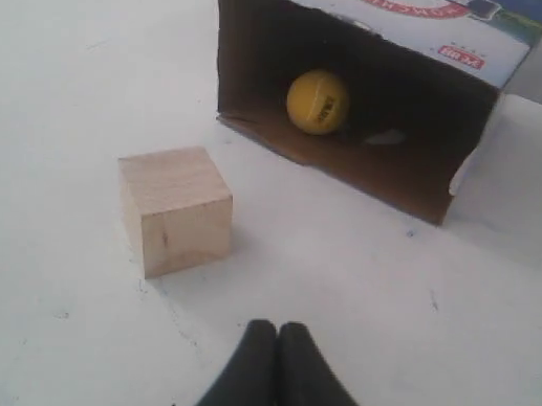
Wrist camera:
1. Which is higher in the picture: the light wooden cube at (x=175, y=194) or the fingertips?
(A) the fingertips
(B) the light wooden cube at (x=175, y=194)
(B)
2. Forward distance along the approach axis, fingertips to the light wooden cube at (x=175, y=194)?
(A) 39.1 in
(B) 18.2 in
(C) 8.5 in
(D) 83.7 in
(C)
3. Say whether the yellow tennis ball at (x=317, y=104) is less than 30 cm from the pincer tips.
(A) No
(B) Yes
(A)
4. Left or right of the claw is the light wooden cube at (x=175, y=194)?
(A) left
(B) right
(A)
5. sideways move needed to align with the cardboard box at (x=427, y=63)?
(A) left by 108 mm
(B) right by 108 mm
(B)
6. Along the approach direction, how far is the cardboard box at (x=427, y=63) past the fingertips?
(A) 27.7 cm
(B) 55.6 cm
(A)
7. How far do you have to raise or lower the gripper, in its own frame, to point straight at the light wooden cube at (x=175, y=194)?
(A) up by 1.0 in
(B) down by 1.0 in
(B)
